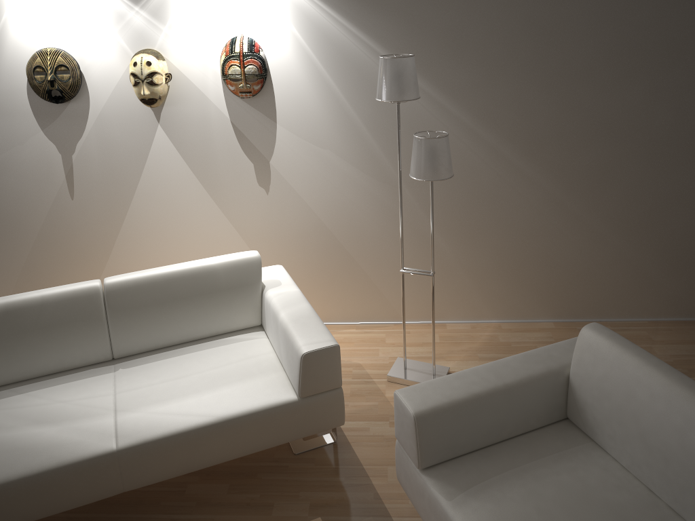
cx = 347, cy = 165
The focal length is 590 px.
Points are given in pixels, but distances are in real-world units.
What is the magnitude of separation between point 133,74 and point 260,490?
215cm

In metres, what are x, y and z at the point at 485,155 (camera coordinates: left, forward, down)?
(-0.78, 3.34, -0.06)

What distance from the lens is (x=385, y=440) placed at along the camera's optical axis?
2.67 meters

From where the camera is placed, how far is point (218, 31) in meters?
3.25

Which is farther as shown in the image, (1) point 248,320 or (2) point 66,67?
(2) point 66,67

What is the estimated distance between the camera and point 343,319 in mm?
3662

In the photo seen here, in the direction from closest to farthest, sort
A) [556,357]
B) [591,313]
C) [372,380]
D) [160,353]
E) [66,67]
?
[556,357], [160,353], [372,380], [66,67], [591,313]

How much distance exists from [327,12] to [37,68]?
165cm

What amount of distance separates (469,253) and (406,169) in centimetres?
63

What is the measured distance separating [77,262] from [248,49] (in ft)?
5.67

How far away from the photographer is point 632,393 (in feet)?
6.27

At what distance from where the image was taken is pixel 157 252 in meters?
3.62

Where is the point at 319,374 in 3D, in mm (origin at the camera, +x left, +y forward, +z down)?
(113, 2390, 842)

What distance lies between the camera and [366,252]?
3.54m

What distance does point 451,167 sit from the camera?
8.99ft

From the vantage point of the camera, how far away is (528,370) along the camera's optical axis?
2163 millimetres

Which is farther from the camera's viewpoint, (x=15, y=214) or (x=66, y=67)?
(x=15, y=214)

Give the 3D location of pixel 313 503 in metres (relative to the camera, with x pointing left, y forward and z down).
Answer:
(0.14, 2.35, 1.34)

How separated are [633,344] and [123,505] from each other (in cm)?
205

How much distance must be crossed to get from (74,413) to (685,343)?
309 cm

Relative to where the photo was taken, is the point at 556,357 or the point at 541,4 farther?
the point at 541,4

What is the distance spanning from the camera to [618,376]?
1971mm

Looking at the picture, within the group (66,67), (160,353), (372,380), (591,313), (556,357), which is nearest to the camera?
(556,357)
